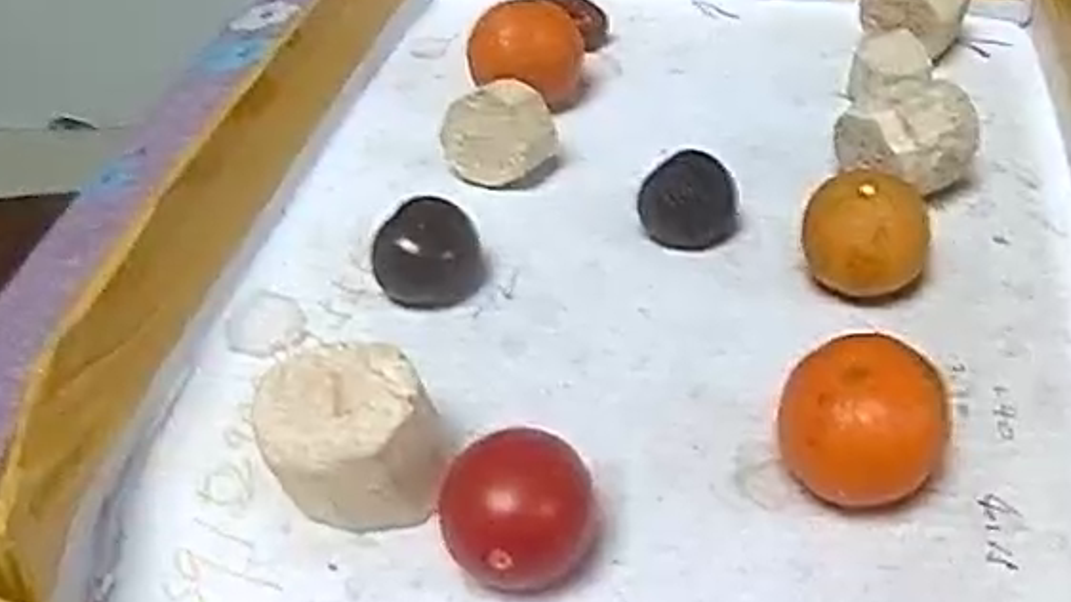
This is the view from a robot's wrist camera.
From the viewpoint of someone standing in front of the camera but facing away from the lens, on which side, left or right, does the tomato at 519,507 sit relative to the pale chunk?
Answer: right
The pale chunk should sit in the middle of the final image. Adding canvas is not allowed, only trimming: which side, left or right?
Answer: right
